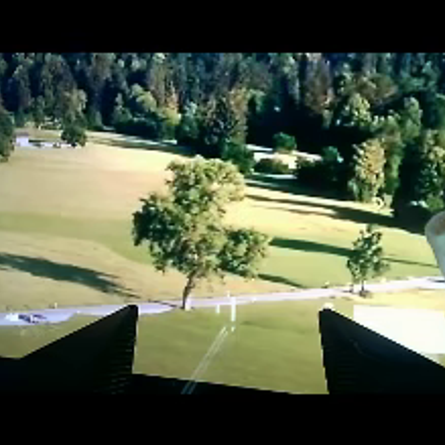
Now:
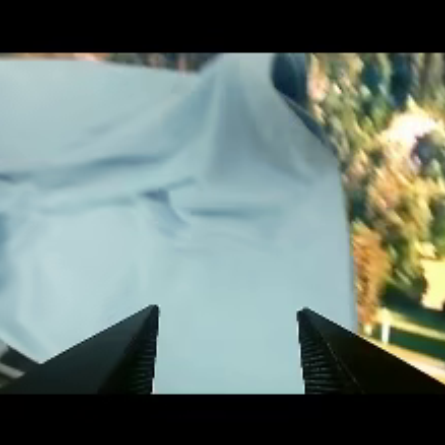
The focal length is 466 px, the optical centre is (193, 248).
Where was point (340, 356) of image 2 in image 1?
on the gripper
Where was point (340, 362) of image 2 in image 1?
on the gripper
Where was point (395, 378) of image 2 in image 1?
on the gripper
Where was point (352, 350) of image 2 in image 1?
on the gripper
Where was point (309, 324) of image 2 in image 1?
on the gripper
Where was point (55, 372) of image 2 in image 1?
on the gripper
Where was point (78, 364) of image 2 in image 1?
on the gripper
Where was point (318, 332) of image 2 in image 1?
on the gripper
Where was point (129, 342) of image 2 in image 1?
on the gripper
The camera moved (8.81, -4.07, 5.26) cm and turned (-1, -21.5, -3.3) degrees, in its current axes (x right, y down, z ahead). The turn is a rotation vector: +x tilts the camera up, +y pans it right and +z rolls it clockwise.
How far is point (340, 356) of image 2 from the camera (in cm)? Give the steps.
Match in image 1: it moves with the camera, so can't triangulate
Estimated depth ~ 12.3 cm
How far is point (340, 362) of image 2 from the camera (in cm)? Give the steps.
Match in image 1: it moves with the camera, so can't triangulate
Estimated depth ~ 12.3 cm
